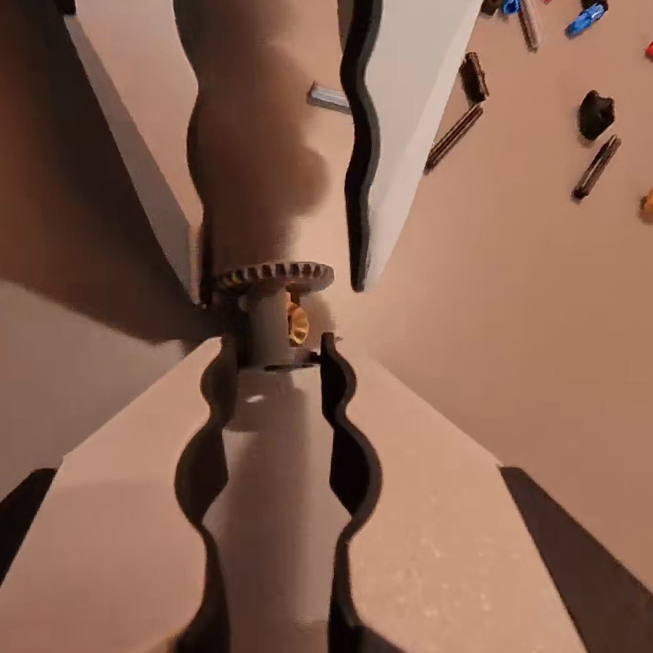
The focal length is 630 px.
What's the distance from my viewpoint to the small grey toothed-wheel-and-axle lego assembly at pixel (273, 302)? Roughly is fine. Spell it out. One hundred forty-four millimetres.
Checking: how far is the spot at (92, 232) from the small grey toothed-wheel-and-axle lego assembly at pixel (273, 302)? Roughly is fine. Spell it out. Fifty-two millimetres.
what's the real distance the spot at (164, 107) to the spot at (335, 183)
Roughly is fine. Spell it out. Seventy-one millimetres.
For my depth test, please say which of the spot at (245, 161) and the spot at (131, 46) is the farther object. The spot at (245, 161).
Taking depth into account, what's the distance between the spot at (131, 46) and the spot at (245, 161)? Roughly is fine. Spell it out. Sixty-one millimetres.
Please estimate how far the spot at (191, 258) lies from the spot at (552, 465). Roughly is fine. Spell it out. One hundred fifteen millimetres.
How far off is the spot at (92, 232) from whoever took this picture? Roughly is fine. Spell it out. One hundred fifty-eight millimetres.
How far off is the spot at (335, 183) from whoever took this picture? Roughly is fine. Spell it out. One hundred ninety-one millimetres.
